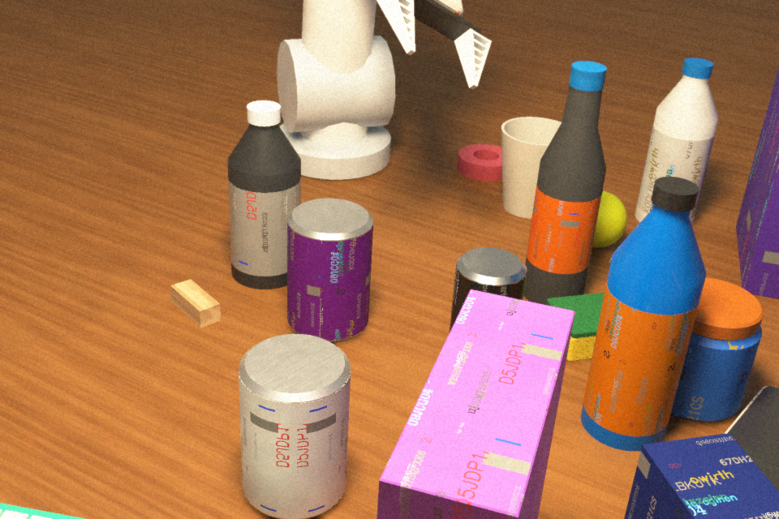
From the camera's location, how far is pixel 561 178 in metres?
0.835

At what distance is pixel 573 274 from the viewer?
883mm

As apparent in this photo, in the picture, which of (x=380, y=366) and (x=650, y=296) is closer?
(x=650, y=296)

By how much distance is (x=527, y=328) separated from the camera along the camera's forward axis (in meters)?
0.511

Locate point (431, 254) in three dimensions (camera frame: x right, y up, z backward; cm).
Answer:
(4.4, 0.6, -98.1)

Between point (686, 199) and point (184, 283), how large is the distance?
0.460 m

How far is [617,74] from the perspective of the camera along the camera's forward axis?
60.23 inches

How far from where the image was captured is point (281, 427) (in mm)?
603

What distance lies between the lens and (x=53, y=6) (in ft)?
5.563

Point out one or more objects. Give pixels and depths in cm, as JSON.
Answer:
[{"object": "bottle", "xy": [568, 193], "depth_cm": 84.0}, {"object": "can", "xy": [294, 425], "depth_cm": 60.1}]

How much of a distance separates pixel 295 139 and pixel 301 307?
372 millimetres

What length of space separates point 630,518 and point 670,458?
0.064 m

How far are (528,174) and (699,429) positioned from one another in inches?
14.60

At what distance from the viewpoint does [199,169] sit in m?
1.130

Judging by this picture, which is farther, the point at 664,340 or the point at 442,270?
the point at 442,270

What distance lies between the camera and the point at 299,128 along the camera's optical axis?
1.105 m

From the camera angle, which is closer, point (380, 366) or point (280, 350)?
point (280, 350)

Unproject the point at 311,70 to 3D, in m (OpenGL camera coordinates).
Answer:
(-0.089, 0.215, -1.069)
